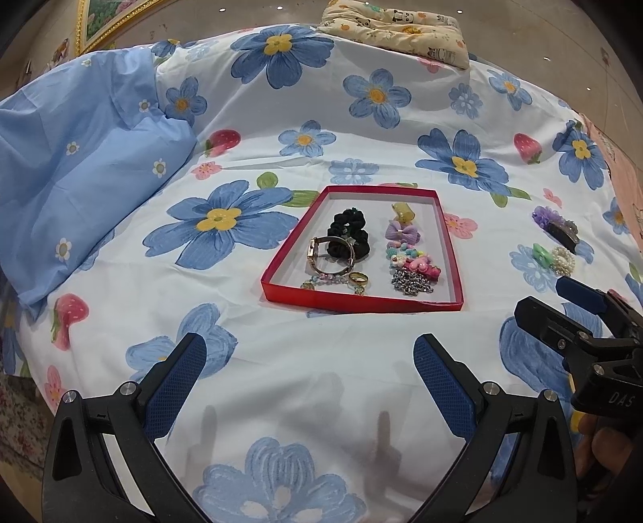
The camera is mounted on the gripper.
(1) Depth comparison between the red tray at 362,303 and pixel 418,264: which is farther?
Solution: The more distant is pixel 418,264.
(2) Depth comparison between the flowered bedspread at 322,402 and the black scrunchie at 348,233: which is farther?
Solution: The more distant is the black scrunchie.
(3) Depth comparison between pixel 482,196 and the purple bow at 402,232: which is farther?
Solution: The more distant is pixel 482,196.
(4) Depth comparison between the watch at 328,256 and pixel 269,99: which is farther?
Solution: The more distant is pixel 269,99.
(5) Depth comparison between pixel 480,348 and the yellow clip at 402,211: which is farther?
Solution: The more distant is the yellow clip at 402,211.
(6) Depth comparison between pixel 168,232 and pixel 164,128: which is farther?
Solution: The more distant is pixel 164,128.
